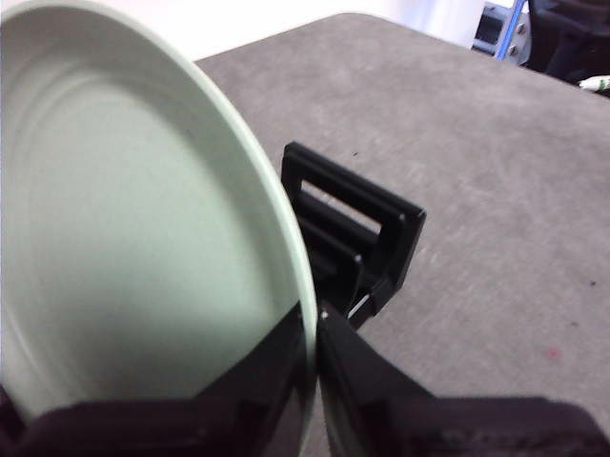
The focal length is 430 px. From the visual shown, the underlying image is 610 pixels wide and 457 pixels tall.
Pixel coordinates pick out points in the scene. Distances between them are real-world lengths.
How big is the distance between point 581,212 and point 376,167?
20.3 centimetres

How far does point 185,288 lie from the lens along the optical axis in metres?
0.151

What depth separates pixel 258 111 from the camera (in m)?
0.526

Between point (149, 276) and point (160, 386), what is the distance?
0.140 ft

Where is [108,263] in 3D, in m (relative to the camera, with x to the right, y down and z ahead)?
(-0.076, 0.013, 0.161)

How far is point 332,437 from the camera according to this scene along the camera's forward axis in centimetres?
10.3

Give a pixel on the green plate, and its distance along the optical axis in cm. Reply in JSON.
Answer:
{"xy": [125, 220], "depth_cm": 15.5}

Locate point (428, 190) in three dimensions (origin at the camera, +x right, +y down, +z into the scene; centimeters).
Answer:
(11.6, -3.8, 43.3)

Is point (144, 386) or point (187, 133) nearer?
point (187, 133)

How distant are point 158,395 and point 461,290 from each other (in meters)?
0.252

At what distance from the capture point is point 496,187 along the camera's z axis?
17.47 inches

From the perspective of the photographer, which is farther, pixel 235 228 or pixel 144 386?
pixel 144 386

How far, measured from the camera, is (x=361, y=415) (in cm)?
7.2

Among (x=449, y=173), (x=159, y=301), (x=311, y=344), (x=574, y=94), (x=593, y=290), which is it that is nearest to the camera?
(x=311, y=344)

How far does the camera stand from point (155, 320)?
158 millimetres

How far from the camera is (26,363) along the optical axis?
183 millimetres

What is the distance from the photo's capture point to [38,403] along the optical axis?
0.597ft

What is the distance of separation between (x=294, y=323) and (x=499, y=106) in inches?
21.86
